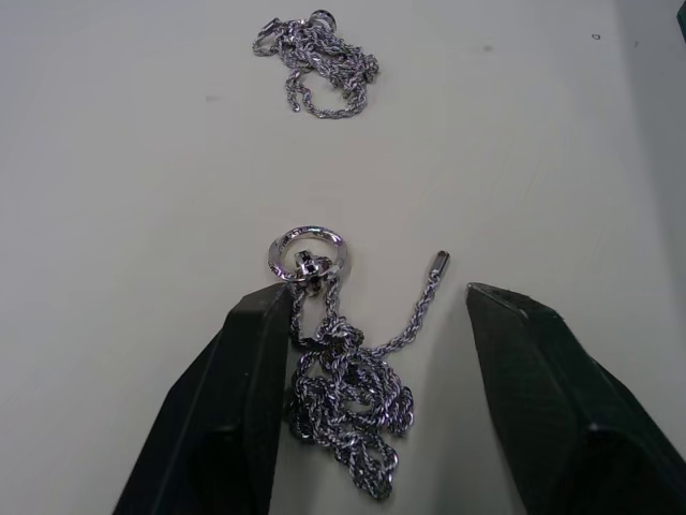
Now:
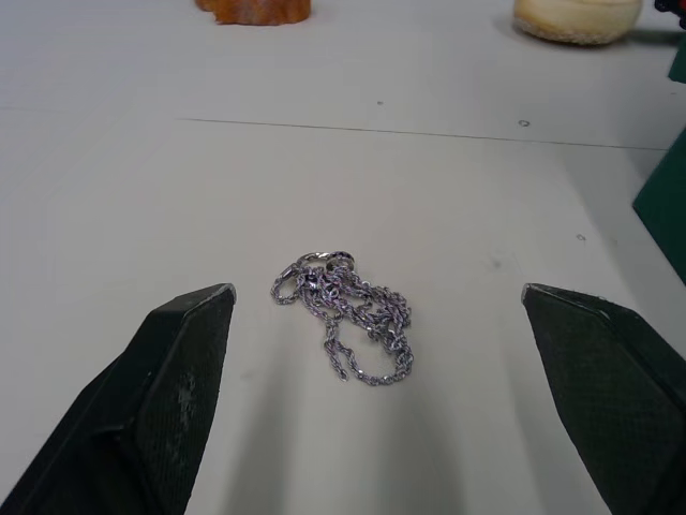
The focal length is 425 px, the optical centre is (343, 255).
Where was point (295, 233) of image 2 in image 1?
[292, 6]
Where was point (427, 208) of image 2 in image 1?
out of view
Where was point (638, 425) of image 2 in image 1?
on the gripper
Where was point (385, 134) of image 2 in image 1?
out of view
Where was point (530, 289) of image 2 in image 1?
on the gripper
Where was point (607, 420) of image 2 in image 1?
on the gripper
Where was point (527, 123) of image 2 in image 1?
out of view
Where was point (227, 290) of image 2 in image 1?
on the gripper
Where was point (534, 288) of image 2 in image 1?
on the gripper
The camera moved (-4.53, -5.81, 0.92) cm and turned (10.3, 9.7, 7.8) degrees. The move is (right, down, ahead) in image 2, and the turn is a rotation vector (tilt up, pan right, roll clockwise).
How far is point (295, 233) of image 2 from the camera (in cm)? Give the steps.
In image 1: (292, 6)
Lens distortion: small
With the camera's turn undone = (292, 6) rotated by (-10.3, -9.7, -7.8) degrees = (197, 105)
Parallax in y = 105 - 233 = -128 px
Pixels from centre = 105 - 255 = -150 px
Depth = (focal length * move down - pixels from centre * move ahead) / parallax = (425 * (-5.81) - (-150) * 0.92) / (-128) = (-2469.25 - (-138)) / (-128) = -2331.25 / (-128) = 18.2 cm
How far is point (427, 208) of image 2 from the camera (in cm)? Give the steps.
In image 1: out of view, so can't triangulate
Depth: about 19.4 cm
